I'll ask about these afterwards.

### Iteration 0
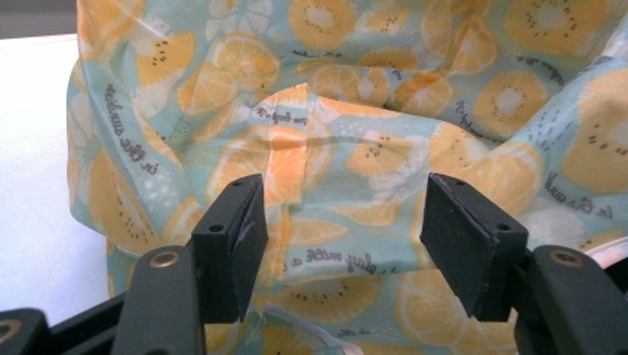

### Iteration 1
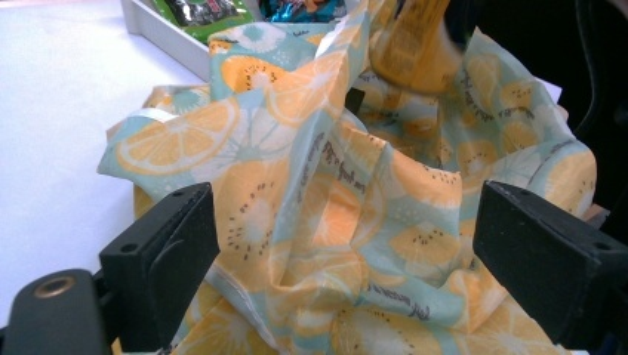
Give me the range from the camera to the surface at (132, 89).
Around 278 mm
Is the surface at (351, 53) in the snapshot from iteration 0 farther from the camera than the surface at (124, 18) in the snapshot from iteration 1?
Nope
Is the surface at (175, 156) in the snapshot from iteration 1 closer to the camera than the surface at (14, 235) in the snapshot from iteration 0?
Yep
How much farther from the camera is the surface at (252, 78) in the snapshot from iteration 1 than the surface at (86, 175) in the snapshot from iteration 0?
72 mm
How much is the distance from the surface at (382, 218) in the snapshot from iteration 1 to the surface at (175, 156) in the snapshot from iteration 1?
Around 98 mm
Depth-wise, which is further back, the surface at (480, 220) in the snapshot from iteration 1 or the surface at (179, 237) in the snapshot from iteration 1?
The surface at (480, 220) in the snapshot from iteration 1
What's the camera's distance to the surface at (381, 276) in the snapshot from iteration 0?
Around 135 mm
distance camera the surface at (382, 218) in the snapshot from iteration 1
Around 159 mm
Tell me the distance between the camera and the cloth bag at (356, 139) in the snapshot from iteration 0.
Around 179 mm
